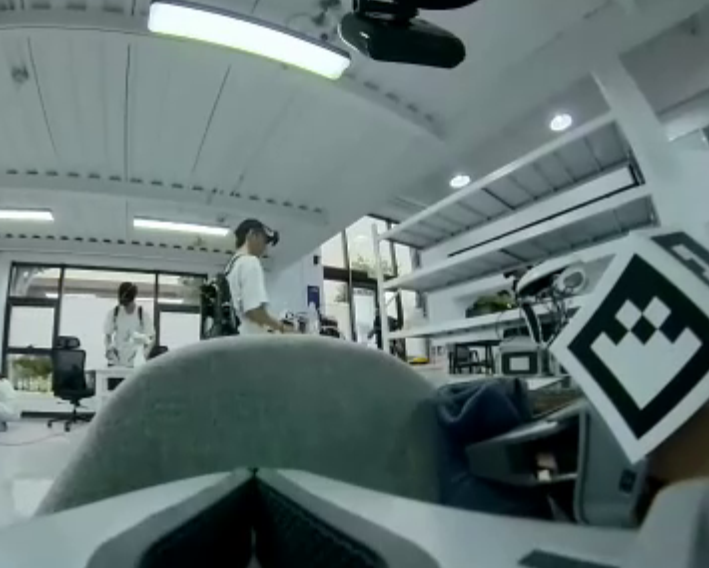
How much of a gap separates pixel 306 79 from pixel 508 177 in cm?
151.0

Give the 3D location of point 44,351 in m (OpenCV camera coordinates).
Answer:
(-4.412, 0.917, 2.763)

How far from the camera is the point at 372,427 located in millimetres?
219

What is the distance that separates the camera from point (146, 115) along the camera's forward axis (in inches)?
78.81

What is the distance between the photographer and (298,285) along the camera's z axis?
595.1cm

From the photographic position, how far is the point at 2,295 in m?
2.408

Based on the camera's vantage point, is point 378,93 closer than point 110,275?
Yes

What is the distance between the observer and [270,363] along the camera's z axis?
209mm

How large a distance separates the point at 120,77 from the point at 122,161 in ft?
3.535

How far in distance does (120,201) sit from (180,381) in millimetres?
4011

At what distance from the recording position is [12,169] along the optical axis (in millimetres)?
1754

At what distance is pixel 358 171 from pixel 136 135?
2390 mm

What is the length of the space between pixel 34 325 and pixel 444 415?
17.404ft

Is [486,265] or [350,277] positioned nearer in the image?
[486,265]

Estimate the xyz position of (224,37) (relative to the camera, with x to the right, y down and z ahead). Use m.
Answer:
(-0.598, -1.415, 1.349)

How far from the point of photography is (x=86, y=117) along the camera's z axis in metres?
1.739

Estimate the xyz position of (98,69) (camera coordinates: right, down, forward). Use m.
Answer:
(-1.669, -1.682, 1.433)

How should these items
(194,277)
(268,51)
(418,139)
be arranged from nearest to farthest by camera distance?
(268,51) < (418,139) < (194,277)

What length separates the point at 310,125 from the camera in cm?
267.8

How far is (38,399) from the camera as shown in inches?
102.12

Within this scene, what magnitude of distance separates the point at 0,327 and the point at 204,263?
3509 millimetres

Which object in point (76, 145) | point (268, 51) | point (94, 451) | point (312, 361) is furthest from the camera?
point (76, 145)

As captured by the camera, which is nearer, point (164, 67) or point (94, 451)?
point (94, 451)
